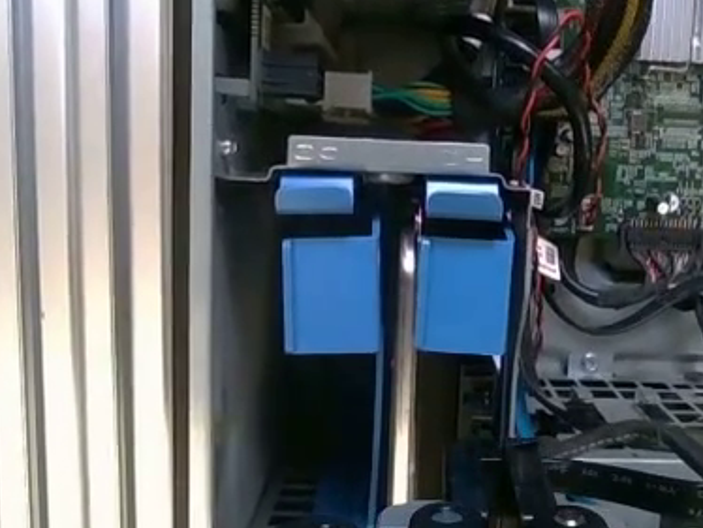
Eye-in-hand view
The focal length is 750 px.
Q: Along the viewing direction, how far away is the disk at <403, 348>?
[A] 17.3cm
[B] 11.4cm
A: [A]
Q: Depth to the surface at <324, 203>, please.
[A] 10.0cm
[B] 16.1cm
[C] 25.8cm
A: [B]
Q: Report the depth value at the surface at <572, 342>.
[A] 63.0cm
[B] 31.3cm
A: [B]
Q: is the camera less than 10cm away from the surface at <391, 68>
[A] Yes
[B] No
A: [B]
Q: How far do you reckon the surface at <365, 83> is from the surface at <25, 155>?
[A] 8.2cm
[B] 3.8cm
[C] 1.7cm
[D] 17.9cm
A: [D]
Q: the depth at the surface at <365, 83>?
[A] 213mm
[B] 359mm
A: [A]
